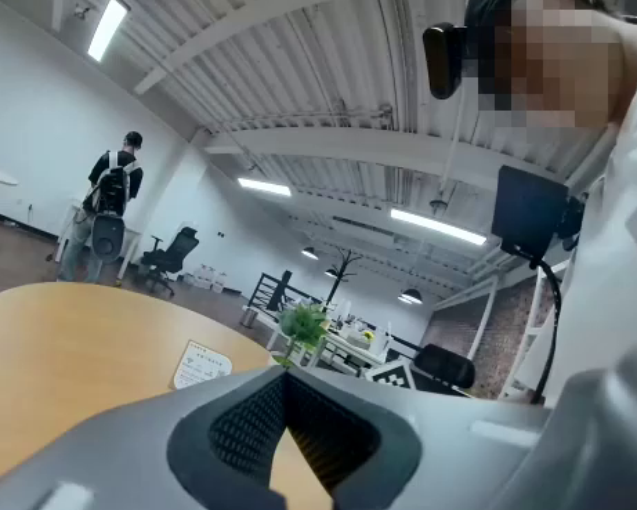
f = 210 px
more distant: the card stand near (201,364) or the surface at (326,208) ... The surface at (326,208).
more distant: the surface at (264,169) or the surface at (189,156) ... The surface at (264,169).
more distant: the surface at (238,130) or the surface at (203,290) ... The surface at (203,290).
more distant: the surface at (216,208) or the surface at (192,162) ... The surface at (216,208).
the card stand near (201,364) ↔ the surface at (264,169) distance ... 14.7 feet.
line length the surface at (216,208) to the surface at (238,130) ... 6.3 feet.
